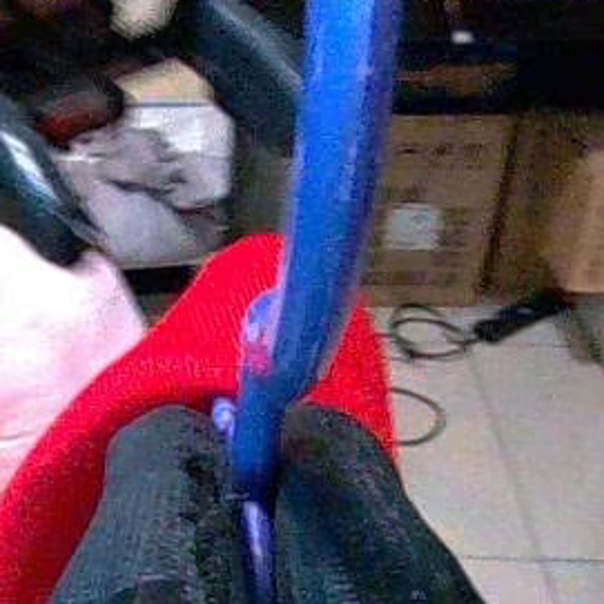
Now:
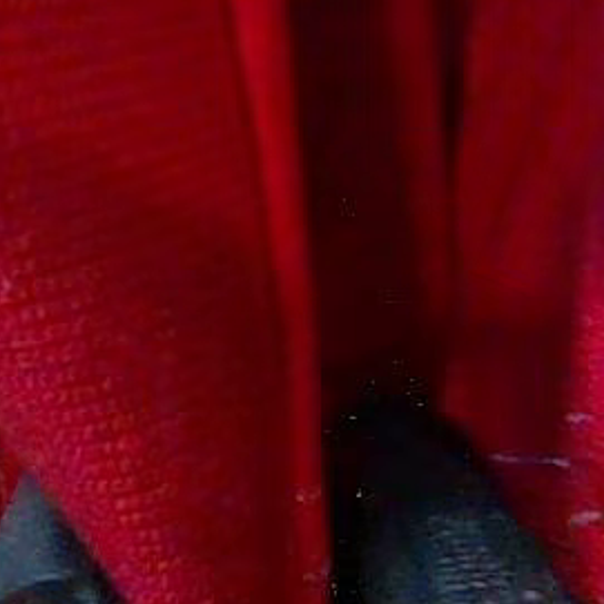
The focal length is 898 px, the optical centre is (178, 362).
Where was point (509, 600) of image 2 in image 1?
on the gripper
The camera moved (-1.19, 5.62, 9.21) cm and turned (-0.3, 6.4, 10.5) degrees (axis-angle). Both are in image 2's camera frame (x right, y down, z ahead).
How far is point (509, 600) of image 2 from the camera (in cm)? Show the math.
Match in image 1: it moves with the camera, so can't triangulate
Depth ~ 5.7 cm
